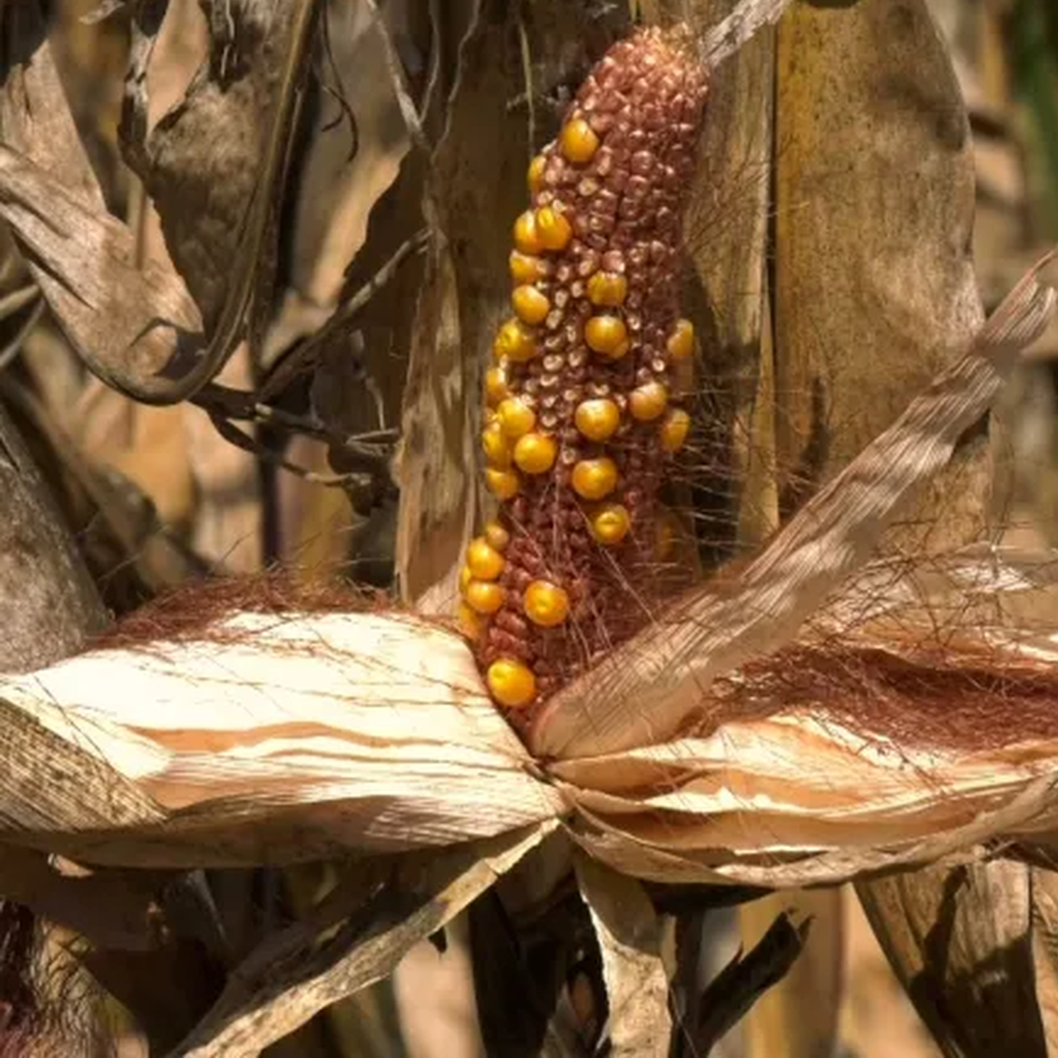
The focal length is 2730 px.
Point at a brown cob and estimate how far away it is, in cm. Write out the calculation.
Pixel: (588, 376)
Opposite edges: (530, 713), (647, 30)
Size in pixels = sqrt((647 - 530)**2 + (713 - 30)**2) = 693 px
Actual size ~ 16.5 cm
Distance = focal length * actual size / size in pixels = 2730 * 16.5 / 693 = 65.0 cm
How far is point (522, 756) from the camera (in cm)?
67.5
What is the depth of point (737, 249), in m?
0.70
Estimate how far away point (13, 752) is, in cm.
60.6
